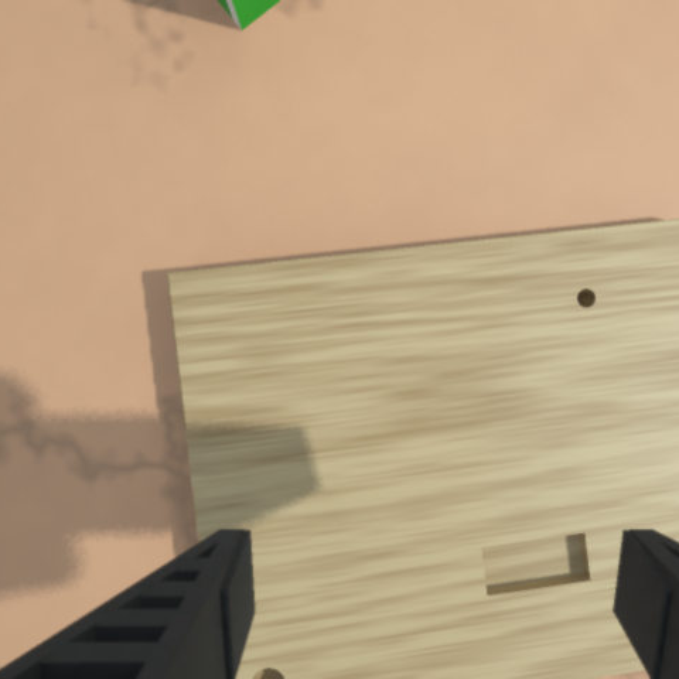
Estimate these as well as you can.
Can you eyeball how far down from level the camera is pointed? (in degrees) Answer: Around 89°.
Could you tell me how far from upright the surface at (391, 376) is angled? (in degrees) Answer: Around 90°.
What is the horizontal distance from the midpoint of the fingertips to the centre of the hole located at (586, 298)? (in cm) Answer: Around 7 centimetres.
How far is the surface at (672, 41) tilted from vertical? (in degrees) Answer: Around 90°.
